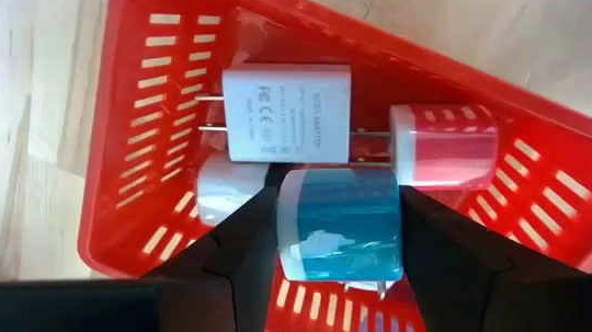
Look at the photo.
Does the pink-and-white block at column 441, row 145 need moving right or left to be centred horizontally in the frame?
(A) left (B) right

(A) left

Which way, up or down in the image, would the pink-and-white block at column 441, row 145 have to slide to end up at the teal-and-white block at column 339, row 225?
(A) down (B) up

(A) down

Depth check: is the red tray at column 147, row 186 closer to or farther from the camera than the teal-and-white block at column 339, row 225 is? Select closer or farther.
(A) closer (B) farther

(B) farther

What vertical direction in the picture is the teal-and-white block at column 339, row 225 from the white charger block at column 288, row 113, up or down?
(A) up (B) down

(B) down

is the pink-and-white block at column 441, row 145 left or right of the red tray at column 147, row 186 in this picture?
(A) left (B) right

(B) right

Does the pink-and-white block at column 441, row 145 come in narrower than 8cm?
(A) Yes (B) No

(A) Yes

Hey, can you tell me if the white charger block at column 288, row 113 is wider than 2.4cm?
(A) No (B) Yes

(B) Yes

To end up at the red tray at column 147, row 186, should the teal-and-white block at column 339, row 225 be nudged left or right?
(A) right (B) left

(B) left

